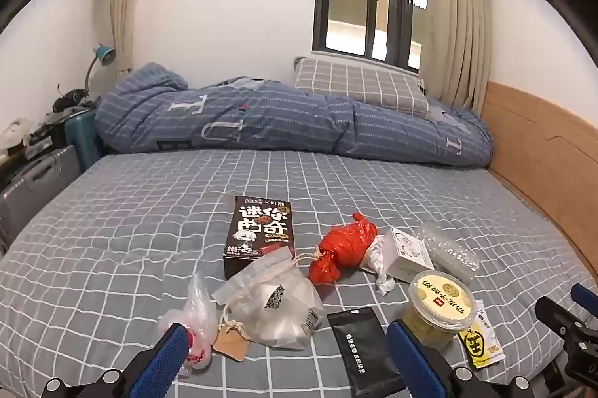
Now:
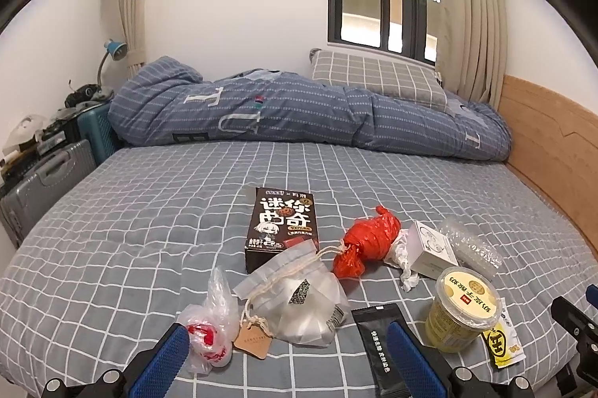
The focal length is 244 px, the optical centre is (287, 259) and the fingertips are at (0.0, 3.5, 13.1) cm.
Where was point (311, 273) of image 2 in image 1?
[287, 279]
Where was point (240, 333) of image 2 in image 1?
[218, 337]
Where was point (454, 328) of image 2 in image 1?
[427, 330]
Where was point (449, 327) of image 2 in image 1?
[422, 328]
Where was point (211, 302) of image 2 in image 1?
[190, 307]
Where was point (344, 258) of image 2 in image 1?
[319, 264]
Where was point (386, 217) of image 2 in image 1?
[362, 224]
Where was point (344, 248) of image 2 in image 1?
[319, 255]
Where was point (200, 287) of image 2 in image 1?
[181, 293]
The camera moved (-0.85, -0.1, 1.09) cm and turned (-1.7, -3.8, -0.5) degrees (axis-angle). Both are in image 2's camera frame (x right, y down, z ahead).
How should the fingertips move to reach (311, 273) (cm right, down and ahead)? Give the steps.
Same point in image 1: (287, 279)
Lens distortion: small
Without the rotation = (287, 279) rotated by (1.7, 3.8, 0.5) degrees = (303, 272)
Disparity in x = 303 - 311 = -8 px, too small to triangulate
Estimated depth ≈ 26.2 cm
Right of the camera = (x - centre x) · depth / focal length = (311 - 287) · 26.2 / 244 = 2.6 cm
Down from the camera = (y - centre y) · depth / focal length = (273 - 259) · 26.2 / 244 = 1.5 cm
Offset = (right, down, depth) - fingertips = (2.6, 1.5, 26.2) - (0.0, 3.5, 13.1) = (2.6, -2.0, 13.1) cm
Would closing now pinch that exact spot? no
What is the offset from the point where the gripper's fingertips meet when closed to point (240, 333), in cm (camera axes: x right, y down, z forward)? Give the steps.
Same point in image 1: (218, 337)
Lens distortion: small
Without the rotation = (218, 337) rotated by (1.7, 3.8, 0.5) degrees = (235, 327)
Disparity in y = 327 - 333 = -6 px, too small to triangulate
Estimated depth ≈ 23.6 cm
Right of the camera ≈ -4.8 cm
Down from the camera ≈ 7.5 cm
Offset = (right, down, depth) - fingertips = (-4.8, 7.5, 23.6) - (0.0, 3.5, 13.1) = (-4.8, 4.0, 10.5) cm
Would closing now pinch that exact spot? no
